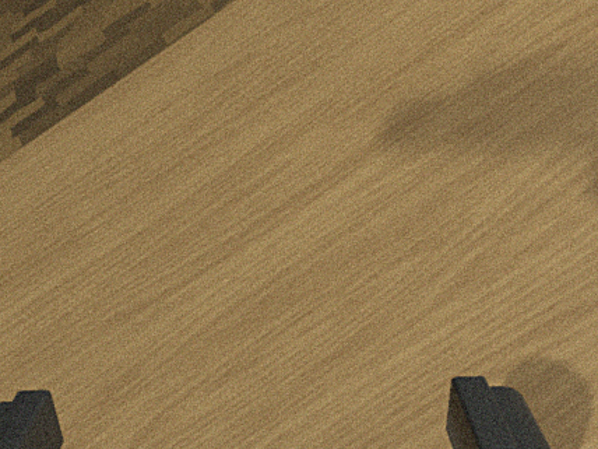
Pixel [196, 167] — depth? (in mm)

275

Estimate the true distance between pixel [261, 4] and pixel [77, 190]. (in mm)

146

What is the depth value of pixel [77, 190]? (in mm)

293

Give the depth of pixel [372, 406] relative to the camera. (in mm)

195

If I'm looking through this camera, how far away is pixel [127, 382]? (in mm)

229

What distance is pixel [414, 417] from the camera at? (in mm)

189

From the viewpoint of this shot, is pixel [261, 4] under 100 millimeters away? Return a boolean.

false

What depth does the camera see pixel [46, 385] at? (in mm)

241

